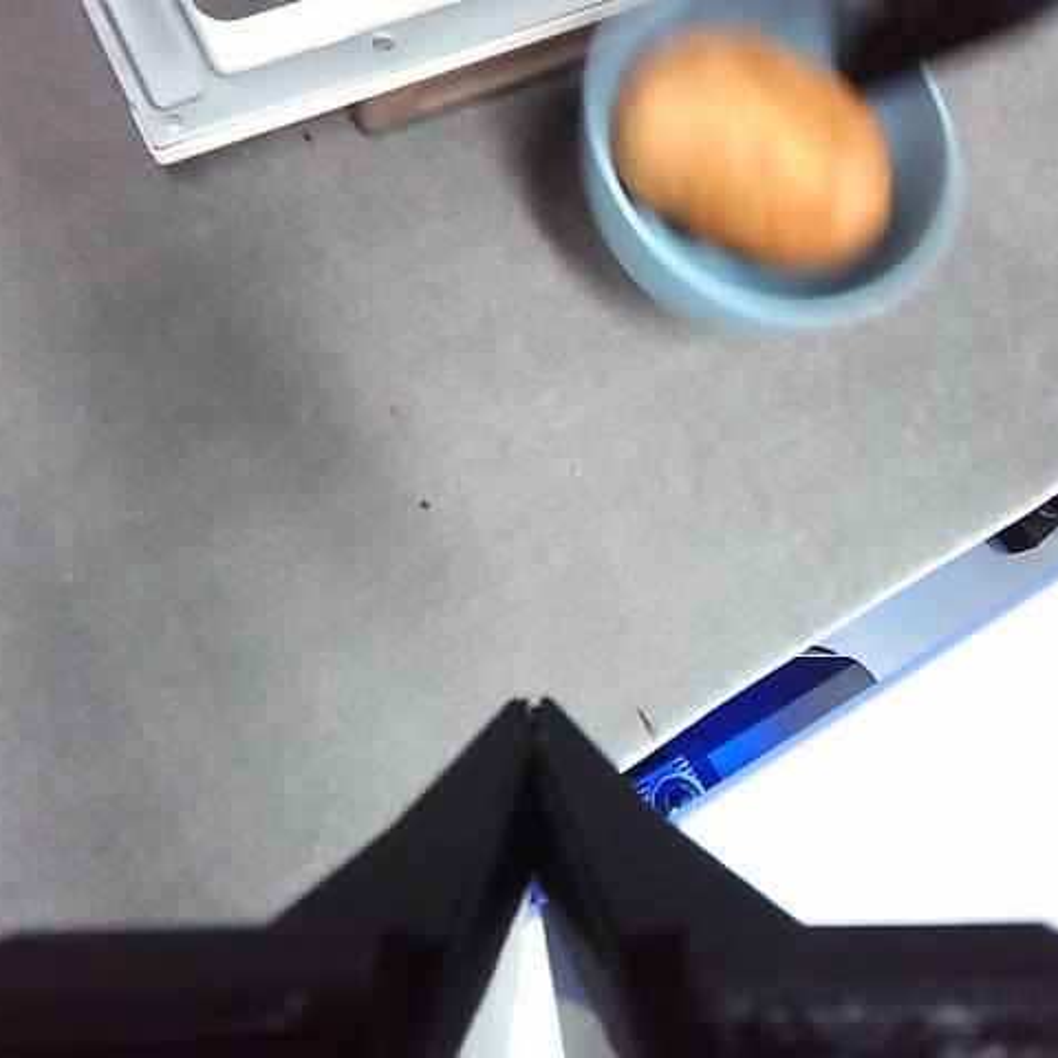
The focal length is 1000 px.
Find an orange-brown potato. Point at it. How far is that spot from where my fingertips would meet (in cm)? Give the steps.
Where the fingertips would meet: at (537, 770), depth: about 12.3 cm
Orange-brown potato: at (741, 137), depth: about 31.3 cm
Ahead = object depth - fingertip depth = 31.3 - 12.3 = 19.0 cm
Right of the fingertips: about 6.5 cm
Down from the fingertips: about -15.2 cm
Distance = sqrt(ahead^2 + right^2 + down^2) = sqrt(19.0^2 + 6.5^2 + (-15.2)^2) = 25.2 cm
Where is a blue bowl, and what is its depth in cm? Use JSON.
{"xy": [702, 281], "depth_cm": 32.7}
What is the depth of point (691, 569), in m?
0.364
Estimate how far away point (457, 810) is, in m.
0.099
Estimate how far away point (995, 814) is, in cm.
36.3
